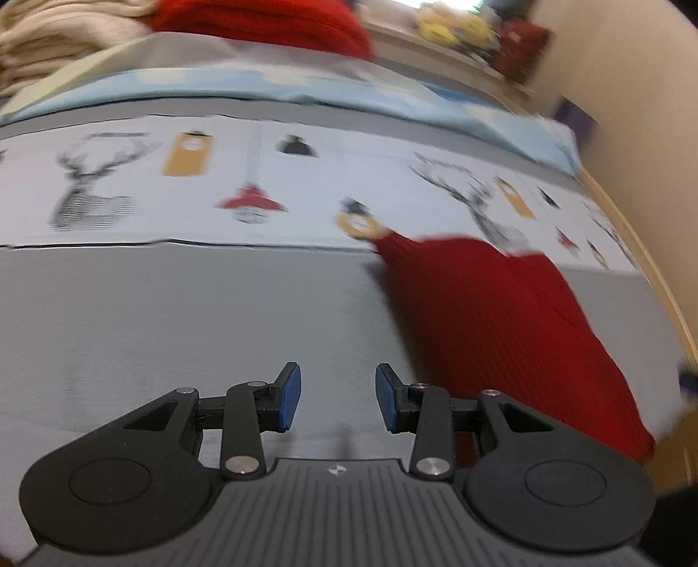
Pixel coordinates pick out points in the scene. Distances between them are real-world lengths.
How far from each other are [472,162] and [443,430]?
2.280ft

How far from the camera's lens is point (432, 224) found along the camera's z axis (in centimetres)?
44.5

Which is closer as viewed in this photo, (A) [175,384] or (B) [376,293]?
(A) [175,384]

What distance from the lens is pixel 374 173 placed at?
488mm

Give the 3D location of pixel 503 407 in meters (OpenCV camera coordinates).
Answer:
(0.050, 0.035, 0.086)

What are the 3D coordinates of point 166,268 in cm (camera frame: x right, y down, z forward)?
(-17.3, -2.3, 29.3)

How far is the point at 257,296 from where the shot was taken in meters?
0.303

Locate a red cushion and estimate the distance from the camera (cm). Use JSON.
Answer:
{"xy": [261, 19], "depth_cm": 54.3}

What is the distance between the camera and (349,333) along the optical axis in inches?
12.07

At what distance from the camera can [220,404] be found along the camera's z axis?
0.094 m

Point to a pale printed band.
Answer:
(271, 183)

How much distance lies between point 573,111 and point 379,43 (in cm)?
92.1

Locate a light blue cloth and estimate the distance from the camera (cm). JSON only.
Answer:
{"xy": [305, 93], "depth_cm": 60.3}

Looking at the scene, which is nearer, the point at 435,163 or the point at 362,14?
the point at 435,163

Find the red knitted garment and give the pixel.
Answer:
[501,322]

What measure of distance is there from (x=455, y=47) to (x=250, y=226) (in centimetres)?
140.6

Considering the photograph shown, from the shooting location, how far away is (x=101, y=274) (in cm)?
26.6

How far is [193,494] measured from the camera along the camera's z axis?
48 millimetres

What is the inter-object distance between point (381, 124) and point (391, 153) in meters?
0.130

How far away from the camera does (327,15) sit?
1.864 ft

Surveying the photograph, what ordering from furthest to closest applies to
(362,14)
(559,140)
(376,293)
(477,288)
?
(362,14) → (559,140) → (376,293) → (477,288)
